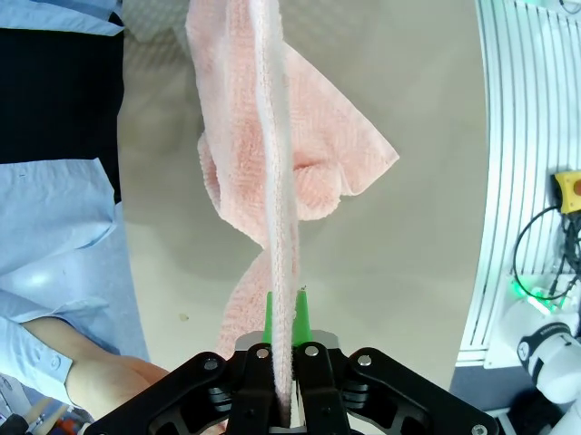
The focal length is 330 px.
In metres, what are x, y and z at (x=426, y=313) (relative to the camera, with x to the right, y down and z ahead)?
(0.220, 0.145, 0.484)

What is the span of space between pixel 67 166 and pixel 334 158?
15.91 inches

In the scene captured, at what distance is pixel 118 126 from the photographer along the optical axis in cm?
50.4

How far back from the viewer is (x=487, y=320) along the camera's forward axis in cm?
61.6

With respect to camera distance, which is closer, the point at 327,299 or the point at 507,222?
the point at 327,299

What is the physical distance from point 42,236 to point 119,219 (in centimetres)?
17.4

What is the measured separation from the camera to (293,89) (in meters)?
0.440

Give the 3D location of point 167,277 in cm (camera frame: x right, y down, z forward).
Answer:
(-21.5, 9.7, 54.9)

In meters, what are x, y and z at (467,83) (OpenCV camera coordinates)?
(0.257, -0.201, 0.398)

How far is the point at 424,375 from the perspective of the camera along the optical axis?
0.510 meters

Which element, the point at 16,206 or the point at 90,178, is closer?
the point at 16,206

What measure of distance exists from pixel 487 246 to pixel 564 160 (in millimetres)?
265

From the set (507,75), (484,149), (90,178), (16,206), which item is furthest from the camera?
(507,75)

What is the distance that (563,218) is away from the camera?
0.535 meters

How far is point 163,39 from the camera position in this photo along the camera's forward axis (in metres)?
0.456

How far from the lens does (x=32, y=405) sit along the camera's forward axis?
66.25 inches

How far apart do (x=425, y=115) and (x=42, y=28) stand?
565mm

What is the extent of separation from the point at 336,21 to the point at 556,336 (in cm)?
66.1

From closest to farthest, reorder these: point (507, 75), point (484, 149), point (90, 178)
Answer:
point (484, 149) < point (90, 178) < point (507, 75)

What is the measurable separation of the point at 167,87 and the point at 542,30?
754mm

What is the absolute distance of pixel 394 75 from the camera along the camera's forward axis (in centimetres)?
41.5

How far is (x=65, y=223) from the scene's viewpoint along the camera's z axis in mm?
408

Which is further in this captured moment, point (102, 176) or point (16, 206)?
point (102, 176)
